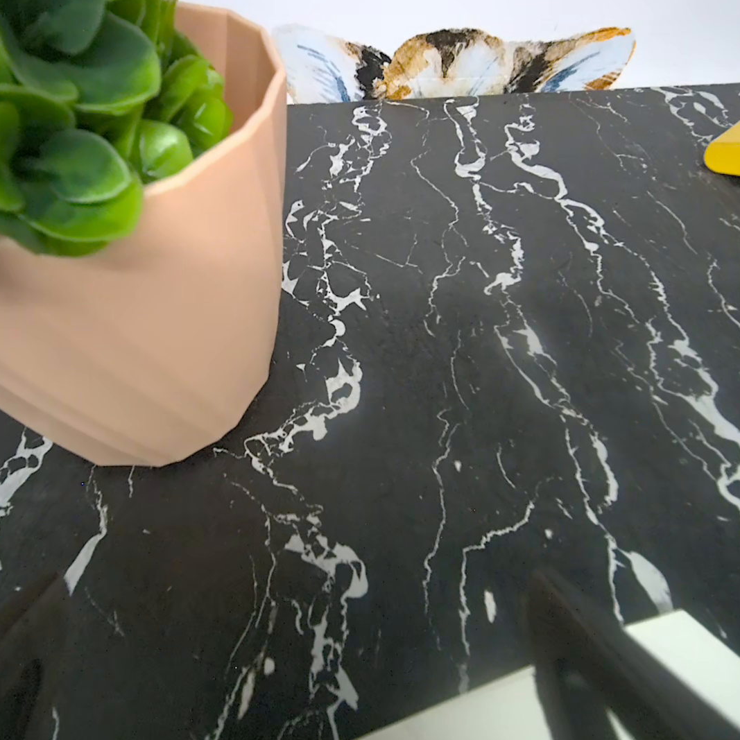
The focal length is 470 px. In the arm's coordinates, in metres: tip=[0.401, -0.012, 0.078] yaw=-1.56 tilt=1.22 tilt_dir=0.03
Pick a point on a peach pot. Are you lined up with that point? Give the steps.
Peach pot: pixel (118, 286)
Going straight down, the gripper lands at: (311, 662)
Offset right in the picture ≈ -0.039 m
Offset up in the picture ≈ 0.049 m
Picture right, in the arm's axes = (cos(yaw), sin(yaw)) = (cos(-1.56), sin(-1.56)) = (0.011, -1.000)
Picture up, in the arm's axes = (-sin(yaw), cos(yaw)) = (1.000, 0.011)
Move = offset right * picture right + offset up * picture up = -0.039 * (0.011, -1.000) + 0.049 * (1.000, 0.011) = (0.049, 0.040) m
Target = tip + move = (0.401, -0.012) + (0.049, 0.040) = (0.450, 0.028) m
Distance to move = sqrt(0.049^2 + 0.040^2) = 0.063 m
Lined up (within 0.02 m)? 0.063 >= 0.02, so no
